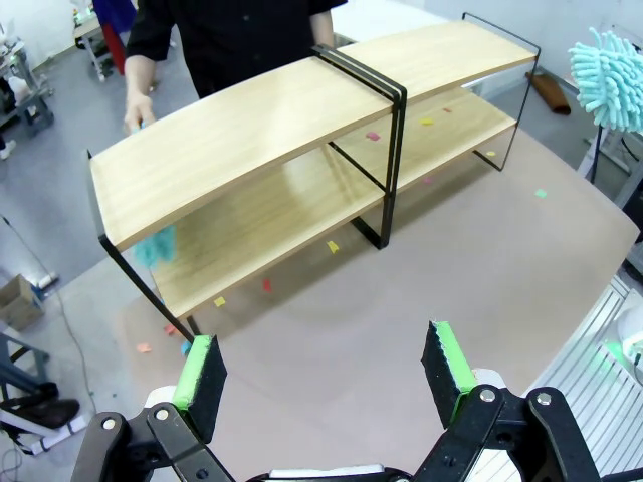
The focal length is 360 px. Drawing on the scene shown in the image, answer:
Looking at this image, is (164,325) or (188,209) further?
(164,325)

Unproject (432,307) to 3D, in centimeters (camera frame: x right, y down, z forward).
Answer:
(20.7, 11.5, 65.7)

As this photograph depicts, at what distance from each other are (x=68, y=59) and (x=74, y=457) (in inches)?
203.89

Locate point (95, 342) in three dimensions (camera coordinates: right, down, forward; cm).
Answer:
(-108.5, 46.4, 147.9)

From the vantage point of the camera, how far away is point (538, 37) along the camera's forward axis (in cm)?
245.6

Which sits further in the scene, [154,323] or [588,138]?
[588,138]

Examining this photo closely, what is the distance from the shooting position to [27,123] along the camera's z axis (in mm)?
2608

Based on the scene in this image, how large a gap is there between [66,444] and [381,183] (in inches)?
66.87

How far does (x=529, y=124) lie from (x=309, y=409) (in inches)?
102.38

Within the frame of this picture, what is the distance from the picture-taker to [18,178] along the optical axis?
2.296 metres

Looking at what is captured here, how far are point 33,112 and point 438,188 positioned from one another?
391.9cm

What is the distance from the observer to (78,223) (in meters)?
1.934

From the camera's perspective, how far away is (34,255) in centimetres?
178.3

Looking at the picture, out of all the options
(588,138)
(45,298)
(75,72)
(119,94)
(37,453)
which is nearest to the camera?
(37,453)

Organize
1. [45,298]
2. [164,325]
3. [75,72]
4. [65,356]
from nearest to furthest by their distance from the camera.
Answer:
[164,325] → [65,356] → [45,298] → [75,72]

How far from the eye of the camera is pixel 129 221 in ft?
1.215

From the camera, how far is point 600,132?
4.281ft

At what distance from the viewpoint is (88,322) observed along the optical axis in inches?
60.64

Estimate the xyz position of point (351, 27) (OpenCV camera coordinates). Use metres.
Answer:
(0.131, -0.977, 1.426)

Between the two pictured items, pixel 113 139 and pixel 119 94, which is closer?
pixel 113 139

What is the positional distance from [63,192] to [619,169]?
400.5cm

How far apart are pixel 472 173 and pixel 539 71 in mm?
2800

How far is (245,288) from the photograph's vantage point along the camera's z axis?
2.319 feet
